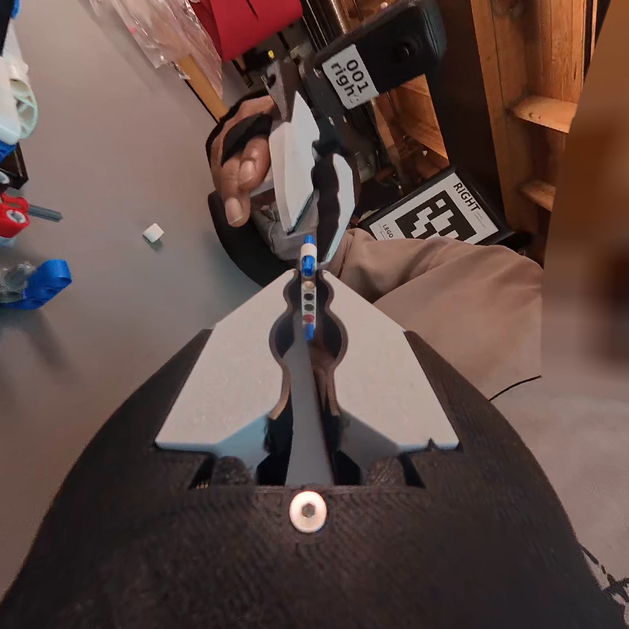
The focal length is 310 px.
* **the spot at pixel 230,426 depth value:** 6.8 centimetres
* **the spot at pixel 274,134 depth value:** 17.0 centimetres
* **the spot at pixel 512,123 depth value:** 387.8 centimetres
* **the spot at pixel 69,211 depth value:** 15.6 centimetres
